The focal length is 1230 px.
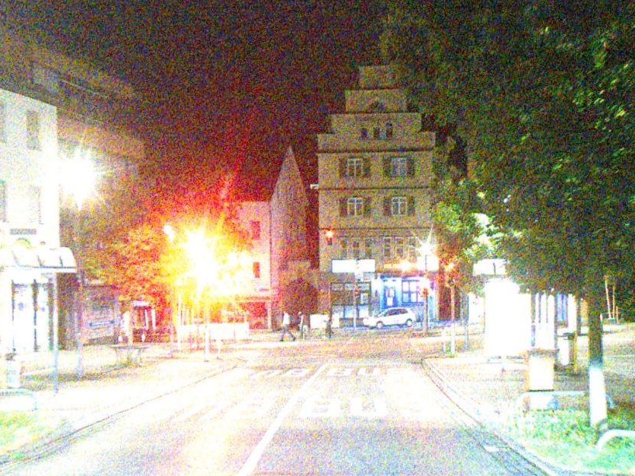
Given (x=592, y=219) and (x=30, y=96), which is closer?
(x=592, y=219)

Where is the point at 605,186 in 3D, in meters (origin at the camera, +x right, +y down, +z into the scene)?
(3.31, -0.56, 14.07)

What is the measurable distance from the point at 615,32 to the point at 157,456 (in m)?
7.04

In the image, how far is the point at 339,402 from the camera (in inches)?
888

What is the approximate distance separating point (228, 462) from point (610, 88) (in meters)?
5.73

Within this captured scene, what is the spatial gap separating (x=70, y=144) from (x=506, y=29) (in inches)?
1798

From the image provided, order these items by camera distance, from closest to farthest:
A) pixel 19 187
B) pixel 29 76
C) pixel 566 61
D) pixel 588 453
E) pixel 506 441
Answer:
pixel 588 453 → pixel 566 61 → pixel 506 441 → pixel 19 187 → pixel 29 76

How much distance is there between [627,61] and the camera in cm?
1324

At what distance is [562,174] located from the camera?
1432 centimetres

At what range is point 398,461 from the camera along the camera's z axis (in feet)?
43.4

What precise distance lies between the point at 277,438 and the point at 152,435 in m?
2.20

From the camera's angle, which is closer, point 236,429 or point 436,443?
point 436,443

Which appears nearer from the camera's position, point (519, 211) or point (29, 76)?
point (519, 211)

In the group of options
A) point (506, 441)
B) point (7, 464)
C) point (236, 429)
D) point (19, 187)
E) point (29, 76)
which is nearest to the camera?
point (7, 464)

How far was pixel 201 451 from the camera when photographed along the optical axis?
49.2 ft

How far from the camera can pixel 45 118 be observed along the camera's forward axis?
52.1 meters

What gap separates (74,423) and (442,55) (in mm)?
7624

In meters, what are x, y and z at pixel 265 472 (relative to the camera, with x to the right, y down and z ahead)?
(-0.55, 2.31, 12.62)

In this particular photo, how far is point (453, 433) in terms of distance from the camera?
54.1 feet

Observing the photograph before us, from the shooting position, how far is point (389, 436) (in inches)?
626

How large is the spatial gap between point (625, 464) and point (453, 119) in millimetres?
6008

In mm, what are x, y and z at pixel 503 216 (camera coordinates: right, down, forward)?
(2449, -271, 16132)

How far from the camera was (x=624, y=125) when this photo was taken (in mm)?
13242
